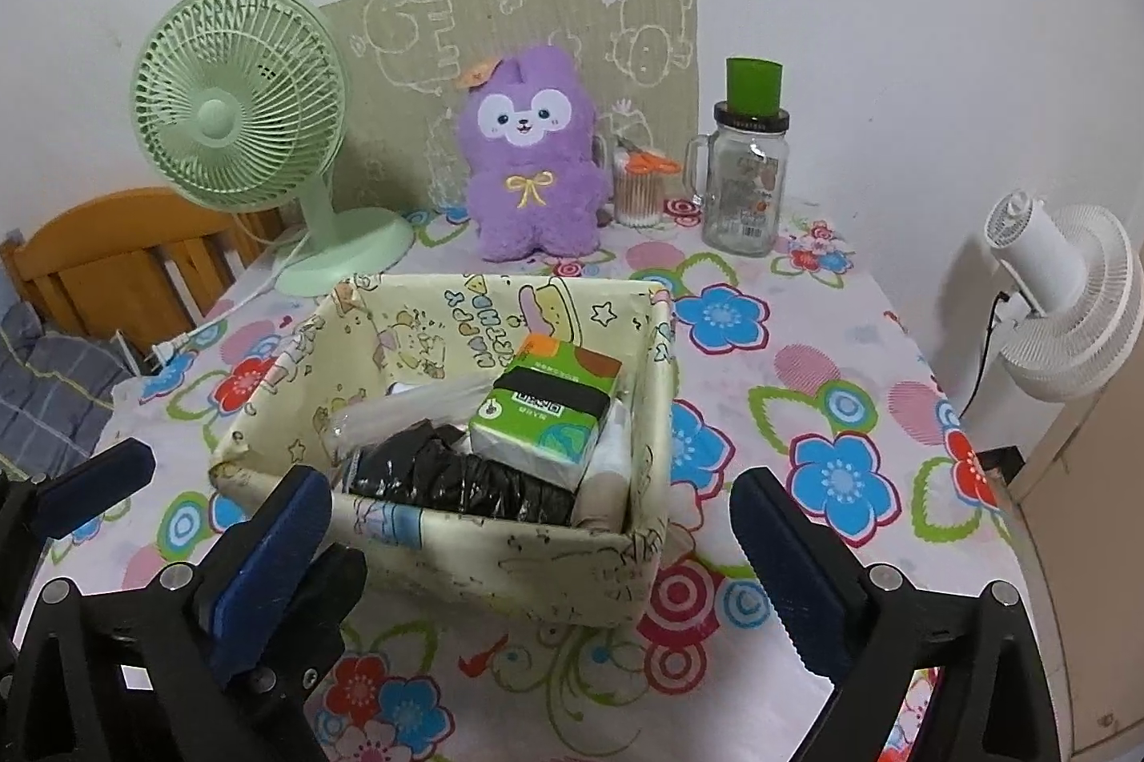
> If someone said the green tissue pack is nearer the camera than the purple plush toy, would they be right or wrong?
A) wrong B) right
B
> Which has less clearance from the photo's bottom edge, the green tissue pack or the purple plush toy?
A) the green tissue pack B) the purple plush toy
A
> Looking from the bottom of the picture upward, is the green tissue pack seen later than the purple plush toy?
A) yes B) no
B
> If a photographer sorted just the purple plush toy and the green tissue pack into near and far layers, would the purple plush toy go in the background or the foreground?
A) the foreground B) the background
B
